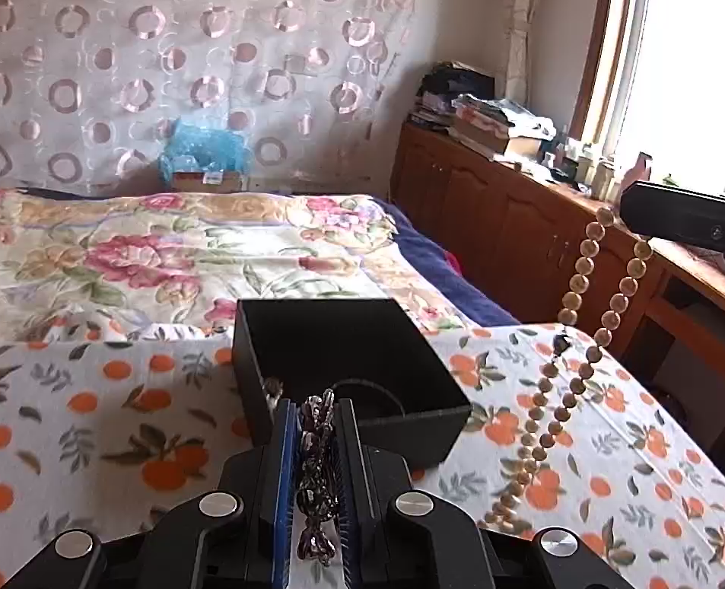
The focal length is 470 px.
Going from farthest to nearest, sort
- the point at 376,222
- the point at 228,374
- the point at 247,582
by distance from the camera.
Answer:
1. the point at 376,222
2. the point at 228,374
3. the point at 247,582

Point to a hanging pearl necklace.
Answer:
(570, 300)

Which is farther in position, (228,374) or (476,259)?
(476,259)

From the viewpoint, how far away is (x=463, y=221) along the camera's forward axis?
197.6 centimetres

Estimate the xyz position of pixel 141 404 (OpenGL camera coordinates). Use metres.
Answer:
(-0.150, -0.076, -0.288)

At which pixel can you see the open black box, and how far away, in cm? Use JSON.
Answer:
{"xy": [353, 358], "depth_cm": 37.6}

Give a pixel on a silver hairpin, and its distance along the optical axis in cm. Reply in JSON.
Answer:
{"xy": [317, 488], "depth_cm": 10.8}

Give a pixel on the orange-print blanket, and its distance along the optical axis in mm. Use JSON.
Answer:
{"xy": [48, 449], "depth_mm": 230}

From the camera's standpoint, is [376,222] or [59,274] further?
[376,222]

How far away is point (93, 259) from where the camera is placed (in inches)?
37.55

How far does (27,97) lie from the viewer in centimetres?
143.1

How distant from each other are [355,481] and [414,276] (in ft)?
3.826

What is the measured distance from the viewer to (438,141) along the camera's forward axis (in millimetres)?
2078

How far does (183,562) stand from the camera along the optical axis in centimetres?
6.1

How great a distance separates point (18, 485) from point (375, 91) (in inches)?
87.15

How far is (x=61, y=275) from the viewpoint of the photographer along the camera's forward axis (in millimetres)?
866

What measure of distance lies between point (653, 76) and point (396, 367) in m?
2.013

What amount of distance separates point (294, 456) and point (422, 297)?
104.5 centimetres

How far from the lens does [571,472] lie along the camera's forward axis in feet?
1.066

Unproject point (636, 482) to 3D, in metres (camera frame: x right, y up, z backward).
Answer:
(0.237, -0.156, -0.326)

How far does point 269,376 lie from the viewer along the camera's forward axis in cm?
33.7
